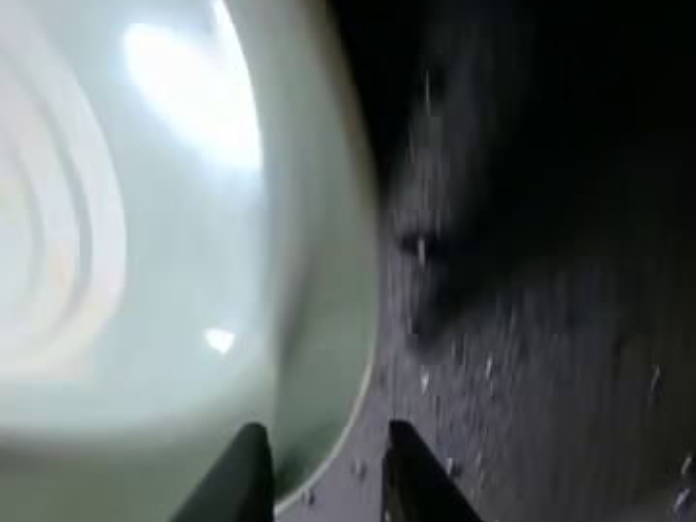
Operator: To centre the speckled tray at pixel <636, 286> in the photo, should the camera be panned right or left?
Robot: right
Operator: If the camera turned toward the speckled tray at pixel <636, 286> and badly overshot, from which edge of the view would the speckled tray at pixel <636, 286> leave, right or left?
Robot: left
